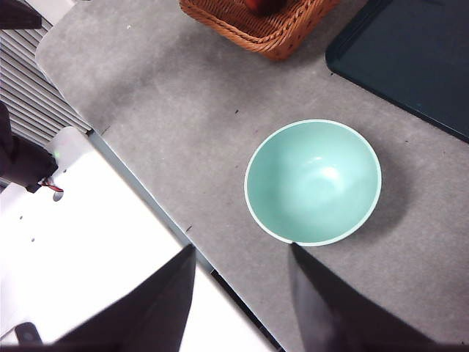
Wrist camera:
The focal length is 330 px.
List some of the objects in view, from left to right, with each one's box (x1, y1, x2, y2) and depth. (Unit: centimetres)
brown wicker basket: [180, 0, 339, 60]; 36.1 cm
mint green bowl: [244, 120, 381, 246]; 34.8 cm
black tray: [326, 0, 469, 142]; 35.7 cm

